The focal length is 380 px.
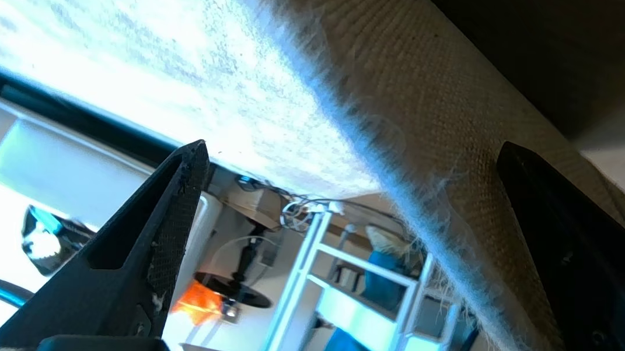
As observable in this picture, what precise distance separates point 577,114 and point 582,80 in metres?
0.044

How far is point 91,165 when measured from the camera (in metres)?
1.426

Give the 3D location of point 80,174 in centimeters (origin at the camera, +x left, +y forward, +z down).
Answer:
(85.3, 141.2, -0.3)

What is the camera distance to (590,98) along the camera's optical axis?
24.2 centimetres

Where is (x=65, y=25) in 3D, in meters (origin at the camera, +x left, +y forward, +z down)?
(0.348, 0.542, -0.212)

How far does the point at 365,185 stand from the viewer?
2.707 ft

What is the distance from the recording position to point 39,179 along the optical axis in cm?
138.2

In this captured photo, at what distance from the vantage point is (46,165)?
1393 millimetres

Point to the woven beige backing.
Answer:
(432, 95)

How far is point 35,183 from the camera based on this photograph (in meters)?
1.376

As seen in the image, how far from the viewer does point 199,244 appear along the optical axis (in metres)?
1.614

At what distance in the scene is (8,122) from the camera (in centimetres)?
139.0
